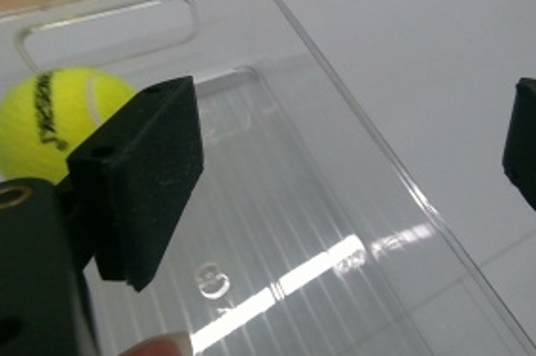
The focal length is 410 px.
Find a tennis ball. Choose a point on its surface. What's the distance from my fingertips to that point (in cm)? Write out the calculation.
Where the fingertips would meet: pixel (345, 120), depth ≈ 10.8 cm
Tennis ball: pixel (55, 106), depth ≈ 16.3 cm
Ahead = object depth − fingertip depth = 16.3 − 10.8 = 5.5 cm
Right of the fingertips ≈ -11.3 cm
Down from the fingertips ≈ -0.8 cm
Distance = √(ahead² + right² + down²) = √(5.5² + (-11.3)² + (-0.8)²) = 12.6 cm
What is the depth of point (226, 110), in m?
0.257
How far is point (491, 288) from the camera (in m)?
0.205
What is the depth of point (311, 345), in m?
0.180
